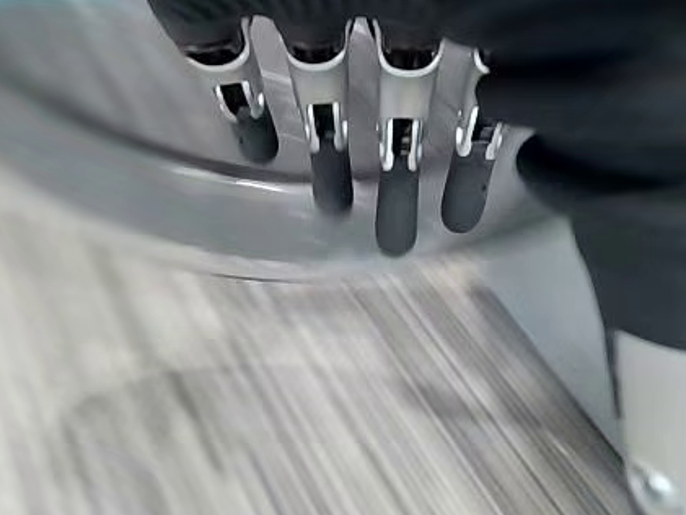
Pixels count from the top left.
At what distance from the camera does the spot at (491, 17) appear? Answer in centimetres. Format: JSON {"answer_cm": 5.9}
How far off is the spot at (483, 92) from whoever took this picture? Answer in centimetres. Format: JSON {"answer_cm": 6.9}
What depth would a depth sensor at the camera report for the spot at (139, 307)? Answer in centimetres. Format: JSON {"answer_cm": 49.4}
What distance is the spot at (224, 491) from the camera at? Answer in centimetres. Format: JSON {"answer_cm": 43.6}
